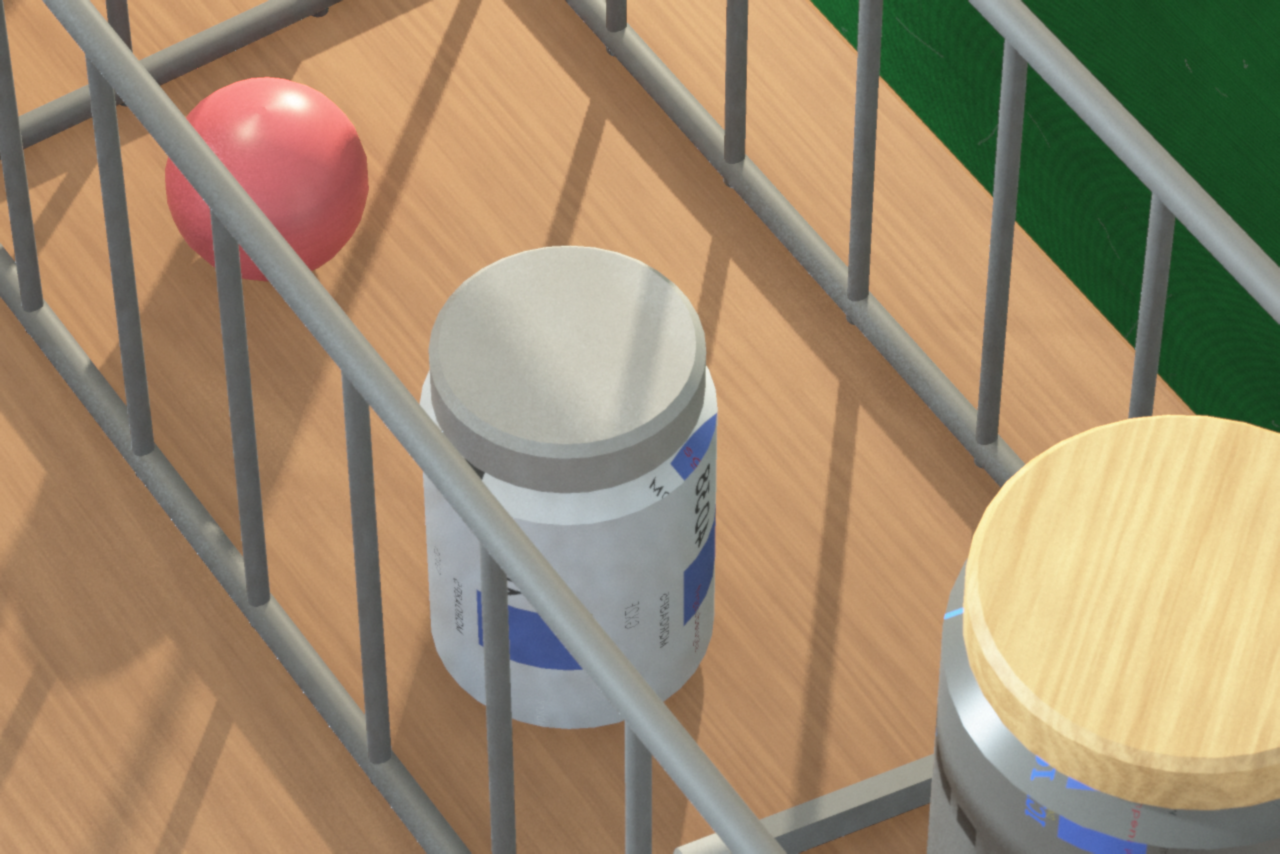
How far is the ball at (278, 168) from the jar at (578, 469)?
[A] 14.8cm [B] 26.8cm
[A] 14.8cm
Identify whichever of point (1194, 10) and the jar at (578, 469) lies farther from the camera.
[A] the jar at (578, 469) [B] point (1194, 10)
[B] point (1194, 10)
How far into the scene is the ball at (278, 168), counting from the camera?
[A] 215.8cm [B] 116.6cm
[B] 116.6cm
Judging from the image, how far is point (290, 236) from point (703, 430)?
[A] 7.8cm [B] 24.7cm [C] 13.9cm
[C] 13.9cm
